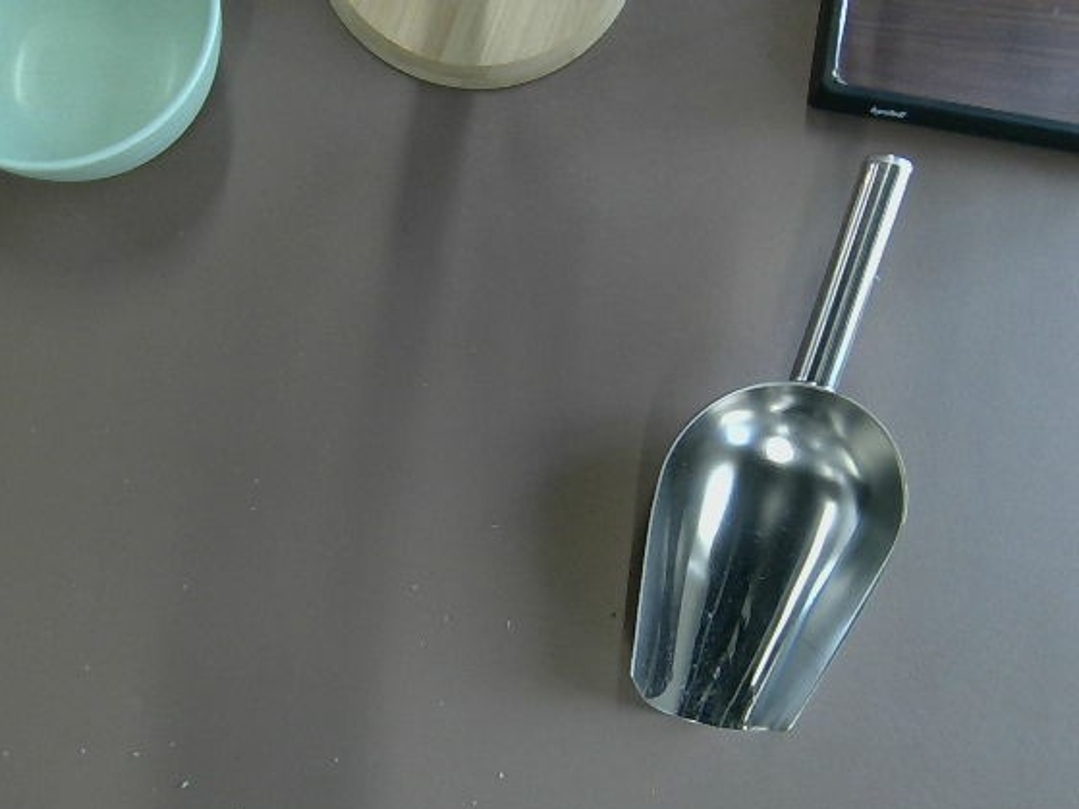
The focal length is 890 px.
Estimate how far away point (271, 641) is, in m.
0.383
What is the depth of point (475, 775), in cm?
38.0
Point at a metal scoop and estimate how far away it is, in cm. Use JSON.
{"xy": [780, 497], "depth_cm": 36.8}
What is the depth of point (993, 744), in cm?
38.2
